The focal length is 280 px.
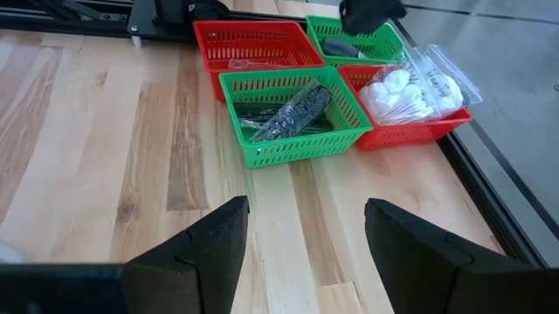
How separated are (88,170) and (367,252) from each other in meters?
0.293

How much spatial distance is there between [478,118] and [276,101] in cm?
218.5

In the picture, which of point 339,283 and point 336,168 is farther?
point 336,168

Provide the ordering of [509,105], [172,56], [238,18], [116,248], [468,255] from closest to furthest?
[468,255] → [116,248] → [172,56] → [238,18] → [509,105]

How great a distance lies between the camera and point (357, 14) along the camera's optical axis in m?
0.270

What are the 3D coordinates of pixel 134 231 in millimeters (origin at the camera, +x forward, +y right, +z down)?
(255, -131, 66)

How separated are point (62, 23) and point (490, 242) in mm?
615

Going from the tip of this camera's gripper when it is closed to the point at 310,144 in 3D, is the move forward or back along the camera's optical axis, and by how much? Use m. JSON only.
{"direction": "forward", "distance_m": 0.197}

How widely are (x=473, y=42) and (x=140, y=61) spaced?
11.062 ft

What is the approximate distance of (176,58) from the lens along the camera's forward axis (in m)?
0.415

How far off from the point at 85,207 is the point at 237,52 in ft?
0.948

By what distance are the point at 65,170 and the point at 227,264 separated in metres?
0.282

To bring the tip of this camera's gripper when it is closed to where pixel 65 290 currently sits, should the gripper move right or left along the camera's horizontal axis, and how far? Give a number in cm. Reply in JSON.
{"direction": "left", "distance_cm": 3.8}

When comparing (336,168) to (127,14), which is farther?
(127,14)

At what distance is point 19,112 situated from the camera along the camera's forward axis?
12.17 inches

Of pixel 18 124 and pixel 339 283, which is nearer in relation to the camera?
pixel 339 283

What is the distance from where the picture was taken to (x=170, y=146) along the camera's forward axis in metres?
0.319

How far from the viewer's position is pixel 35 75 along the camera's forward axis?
0.345 metres

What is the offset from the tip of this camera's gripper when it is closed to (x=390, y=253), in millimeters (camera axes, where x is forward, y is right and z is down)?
(-25, 23, 10)

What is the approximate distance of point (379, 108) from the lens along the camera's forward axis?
35.4 cm

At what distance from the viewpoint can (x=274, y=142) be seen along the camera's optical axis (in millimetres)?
284

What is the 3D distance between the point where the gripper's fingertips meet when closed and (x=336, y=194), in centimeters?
21.9

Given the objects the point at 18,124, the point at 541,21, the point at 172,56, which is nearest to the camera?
the point at 18,124

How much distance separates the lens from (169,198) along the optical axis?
0.281 meters

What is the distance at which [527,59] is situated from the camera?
276.2 centimetres

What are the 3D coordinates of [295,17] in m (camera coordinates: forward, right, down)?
(0.558, 0.032, -0.281)

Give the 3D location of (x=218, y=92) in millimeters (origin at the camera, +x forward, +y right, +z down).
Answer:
(362, -77, -85)
